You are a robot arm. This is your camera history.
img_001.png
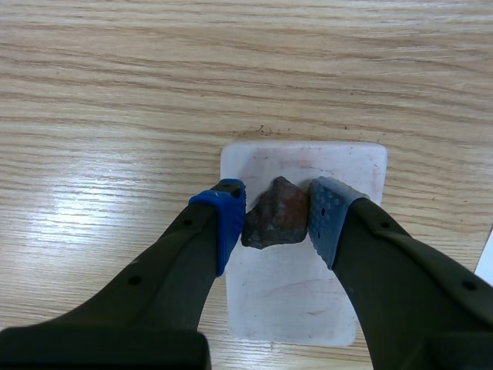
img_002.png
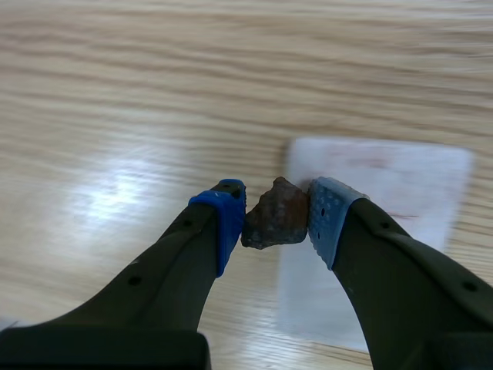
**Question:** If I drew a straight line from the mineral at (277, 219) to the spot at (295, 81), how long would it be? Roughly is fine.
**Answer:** 56 millimeters.

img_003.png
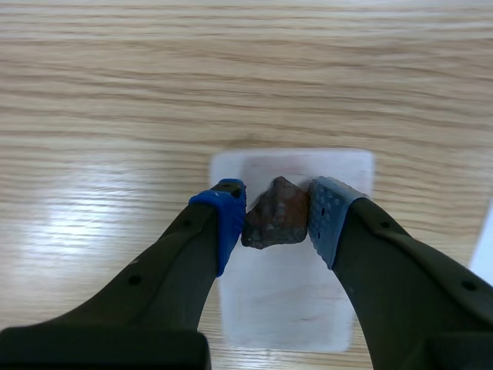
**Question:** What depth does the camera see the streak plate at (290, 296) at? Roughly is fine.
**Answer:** 134 millimeters.

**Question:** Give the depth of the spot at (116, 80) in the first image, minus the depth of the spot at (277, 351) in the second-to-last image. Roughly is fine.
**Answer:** -56 millimeters.

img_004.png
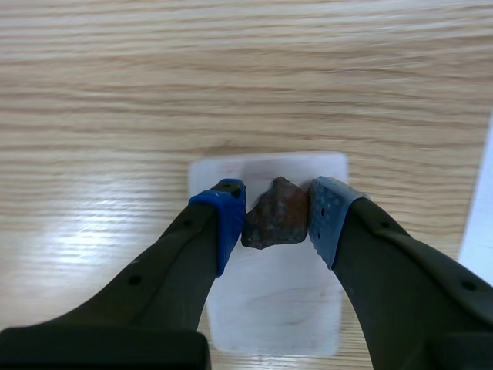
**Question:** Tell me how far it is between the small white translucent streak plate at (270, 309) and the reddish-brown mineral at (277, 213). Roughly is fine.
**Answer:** 44 millimeters.

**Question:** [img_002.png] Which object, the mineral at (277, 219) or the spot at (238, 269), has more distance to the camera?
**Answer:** The spot at (238, 269).

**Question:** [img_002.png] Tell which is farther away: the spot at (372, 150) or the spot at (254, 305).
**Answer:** The spot at (254, 305).

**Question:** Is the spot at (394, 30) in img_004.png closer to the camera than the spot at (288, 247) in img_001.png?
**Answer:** Yes.

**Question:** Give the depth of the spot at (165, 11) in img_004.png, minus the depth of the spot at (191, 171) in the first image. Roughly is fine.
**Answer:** -22 millimeters.

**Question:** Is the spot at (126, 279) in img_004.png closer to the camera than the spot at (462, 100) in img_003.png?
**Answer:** Yes.

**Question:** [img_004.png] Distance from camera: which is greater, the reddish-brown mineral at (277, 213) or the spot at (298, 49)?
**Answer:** The reddish-brown mineral at (277, 213).

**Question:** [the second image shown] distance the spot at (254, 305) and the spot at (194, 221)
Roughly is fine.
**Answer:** 83 millimeters.

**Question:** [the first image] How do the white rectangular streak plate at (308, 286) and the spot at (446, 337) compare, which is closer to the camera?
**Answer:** The spot at (446, 337).

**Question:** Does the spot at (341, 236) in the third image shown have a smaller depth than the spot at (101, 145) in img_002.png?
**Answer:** Yes.

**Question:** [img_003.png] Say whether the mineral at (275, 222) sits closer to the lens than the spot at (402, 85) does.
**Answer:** No.

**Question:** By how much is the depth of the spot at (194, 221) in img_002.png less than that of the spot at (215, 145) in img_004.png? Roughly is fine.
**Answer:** 23 millimeters.

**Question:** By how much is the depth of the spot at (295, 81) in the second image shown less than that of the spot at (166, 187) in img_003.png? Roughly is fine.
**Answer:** 20 millimeters.

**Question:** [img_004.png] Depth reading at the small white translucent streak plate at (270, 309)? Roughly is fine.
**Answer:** 136 millimeters.

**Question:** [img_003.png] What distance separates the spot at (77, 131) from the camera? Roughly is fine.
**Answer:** 128 millimeters.

